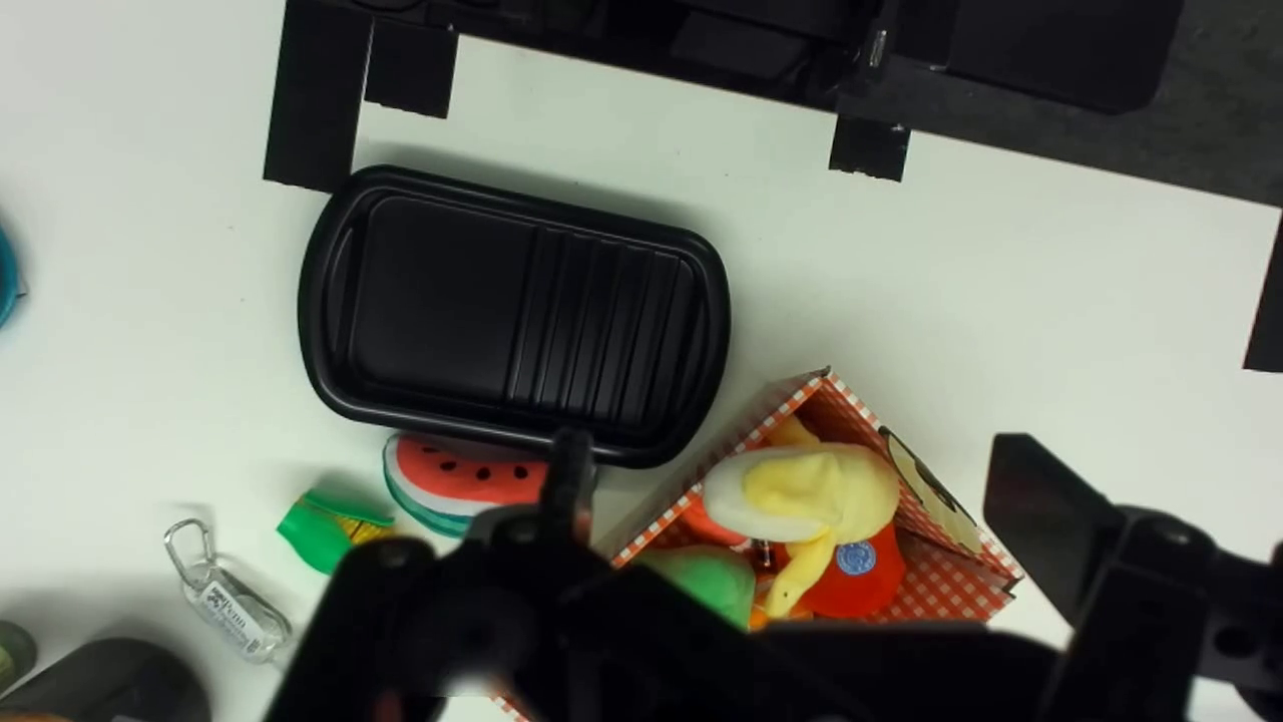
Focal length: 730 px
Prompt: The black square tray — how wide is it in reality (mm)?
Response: I'd say 152mm.

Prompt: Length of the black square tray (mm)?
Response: It measures roughly 261mm.

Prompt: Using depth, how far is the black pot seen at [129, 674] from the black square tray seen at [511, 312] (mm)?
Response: Approximately 317mm.

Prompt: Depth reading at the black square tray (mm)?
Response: The black square tray sits about 462mm away.

